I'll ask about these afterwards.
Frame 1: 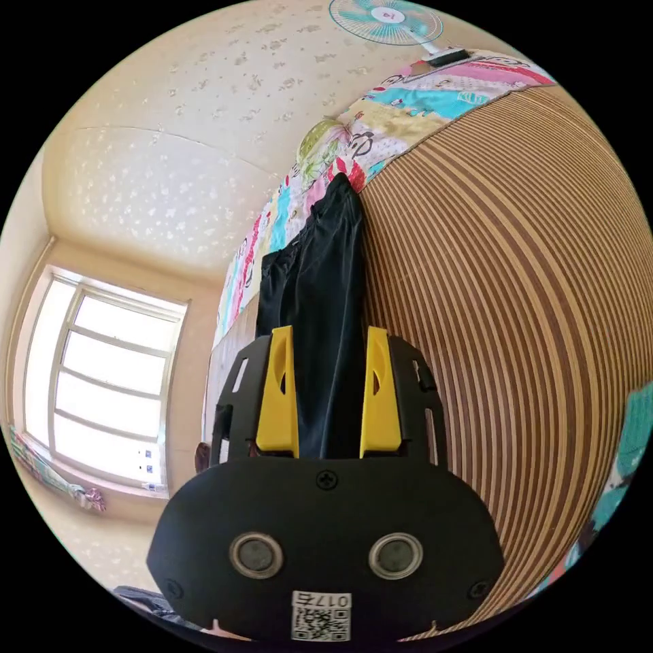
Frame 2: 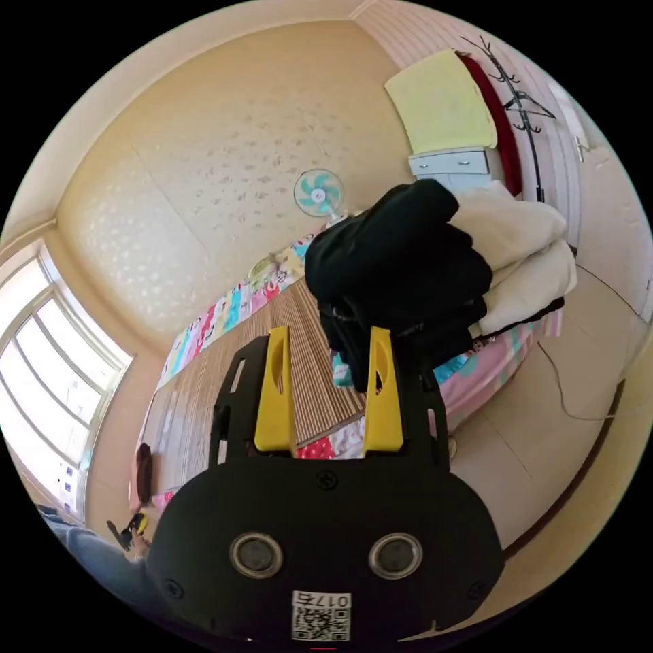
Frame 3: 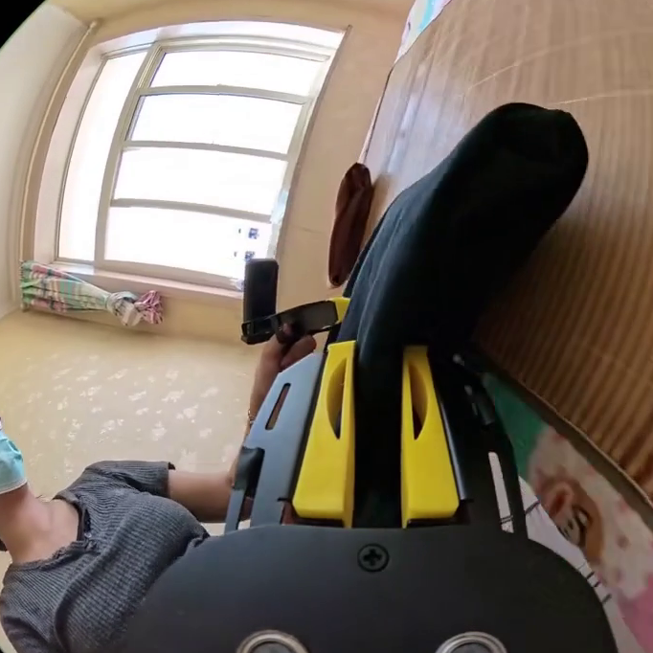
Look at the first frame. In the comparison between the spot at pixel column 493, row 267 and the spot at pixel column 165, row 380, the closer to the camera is the spot at pixel column 493, row 267.
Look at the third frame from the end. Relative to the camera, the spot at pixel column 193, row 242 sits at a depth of 115.8 centimetres.
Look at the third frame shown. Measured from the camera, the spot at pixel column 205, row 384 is 129.0 centimetres away.
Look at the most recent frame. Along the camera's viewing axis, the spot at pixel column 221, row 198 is 154.6 centimetres out.
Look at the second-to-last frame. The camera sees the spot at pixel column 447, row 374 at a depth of 27.0 centimetres.
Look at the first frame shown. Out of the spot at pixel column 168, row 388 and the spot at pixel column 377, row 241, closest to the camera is the spot at pixel column 377, row 241.
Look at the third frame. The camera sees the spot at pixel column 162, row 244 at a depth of 163.7 centimetres.
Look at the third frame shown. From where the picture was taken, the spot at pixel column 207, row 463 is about 83.9 centimetres away.
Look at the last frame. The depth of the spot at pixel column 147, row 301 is 148.7 centimetres.
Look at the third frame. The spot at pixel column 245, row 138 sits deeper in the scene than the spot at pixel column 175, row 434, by 49.9 centimetres.
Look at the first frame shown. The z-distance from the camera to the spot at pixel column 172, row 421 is 112.4 centimetres.
